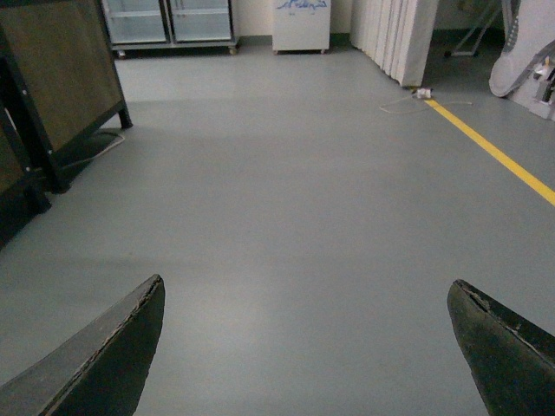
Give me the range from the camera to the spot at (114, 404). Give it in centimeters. About 7.4 cm.
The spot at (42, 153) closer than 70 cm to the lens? Nope
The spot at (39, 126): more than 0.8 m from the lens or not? Yep
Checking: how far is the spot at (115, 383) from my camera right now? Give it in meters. Approximately 0.074 m.
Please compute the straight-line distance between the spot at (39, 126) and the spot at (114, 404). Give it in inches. About 53.9 in, straight-line.
